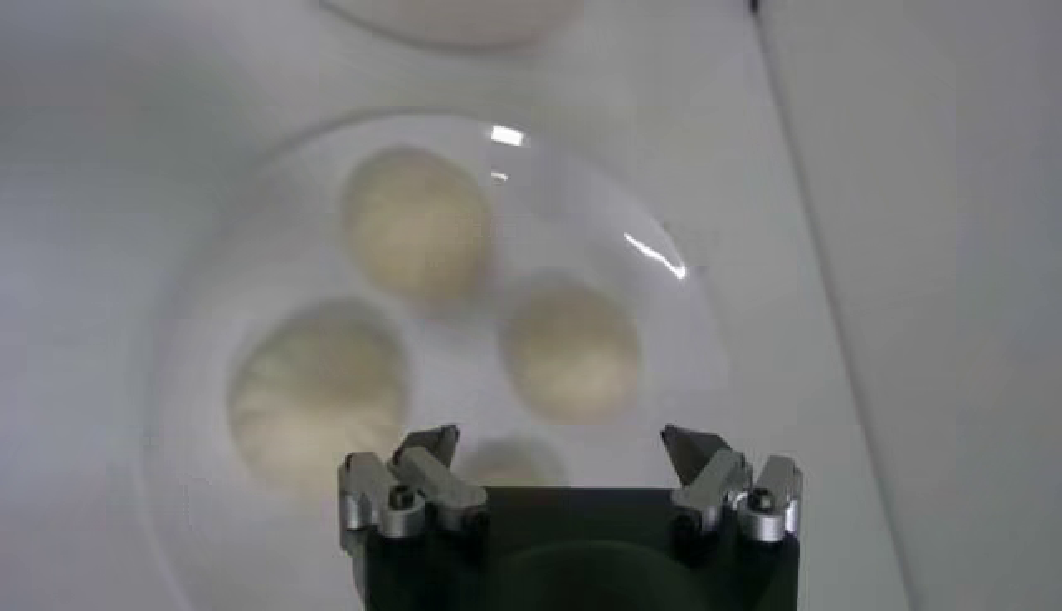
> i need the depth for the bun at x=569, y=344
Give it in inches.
approximately 12.7 inches
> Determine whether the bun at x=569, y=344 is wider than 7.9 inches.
no
